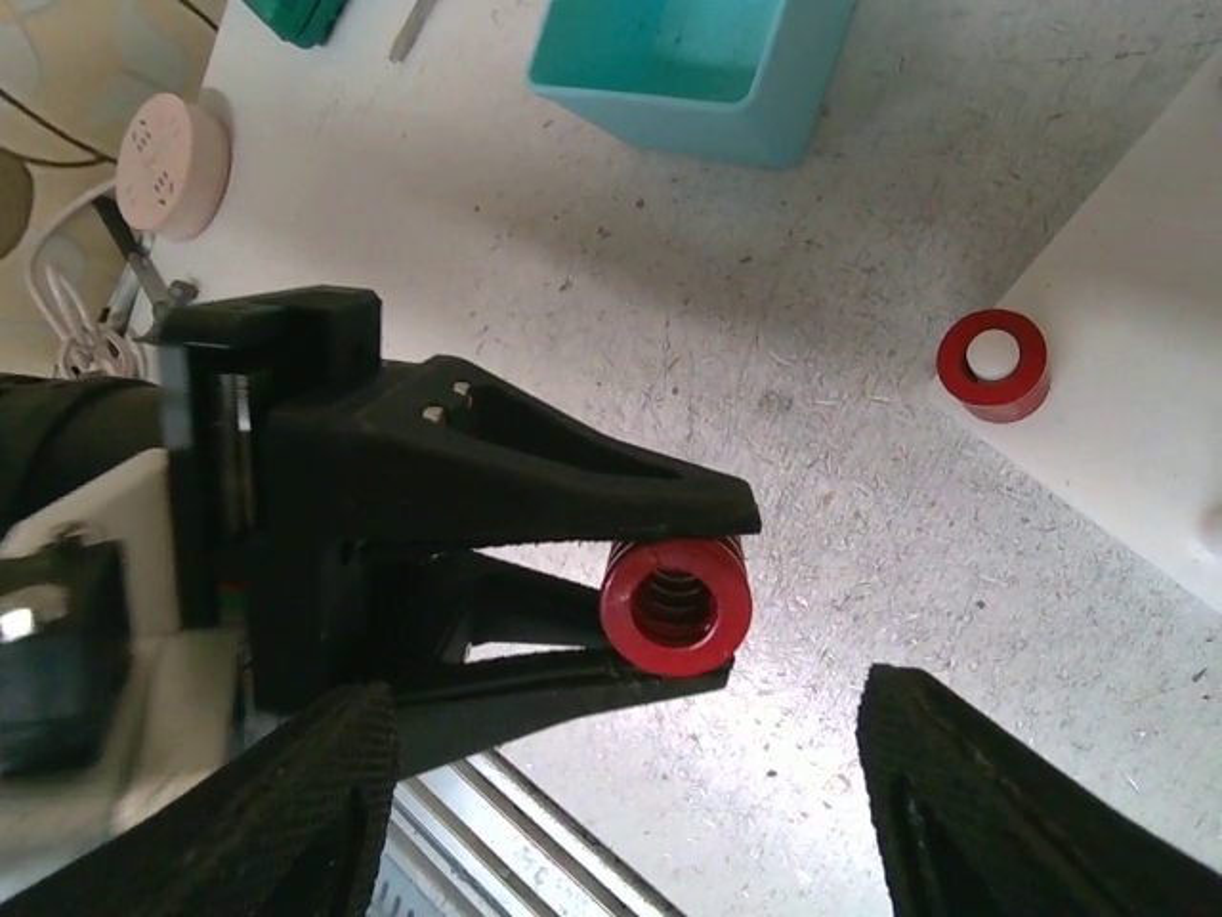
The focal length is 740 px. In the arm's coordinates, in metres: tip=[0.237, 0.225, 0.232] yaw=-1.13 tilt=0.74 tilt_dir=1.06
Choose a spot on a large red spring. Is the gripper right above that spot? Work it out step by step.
Large red spring: at (676, 597)
Spot straight below the gripper: (889, 595)
Gap right in the picture ≈ -0.015 m
Gap up in the picture ≈ 0.009 m
Picture right, in the arm's axes = (cos(yaw), sin(yaw)) = (cos(-1.13), sin(-1.13)) = (0.427, -0.904)
Picture up, in the arm's axes = (-sin(yaw), cos(yaw)) = (0.904, 0.427)
Move = gap right * picture right + gap up * picture up = -0.015 * (0.427, -0.904) + 0.009 * (0.904, 0.427) = (0.002, 0.017) m
Goal = tip + move = (0.237, 0.225) + (0.002, 0.017) = (0.239, 0.242) m
Distance to move = sqrt(0.002^2 + 0.017^2) = 0.017 m
Lined up (within 0.02 m)? 0.017 < 0.02, so yes
